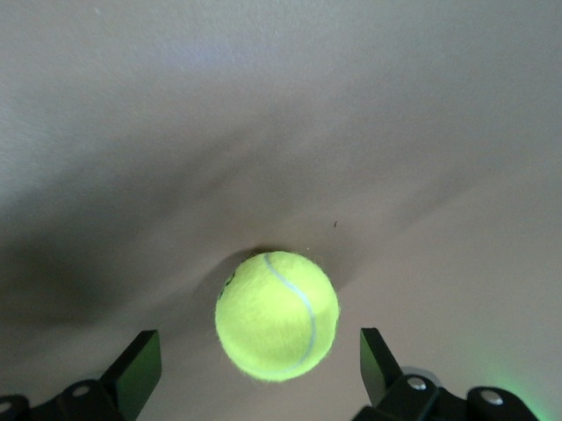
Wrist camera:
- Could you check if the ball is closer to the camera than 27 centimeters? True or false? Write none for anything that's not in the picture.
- True.
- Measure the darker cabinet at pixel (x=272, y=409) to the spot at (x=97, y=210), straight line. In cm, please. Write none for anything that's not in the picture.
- none
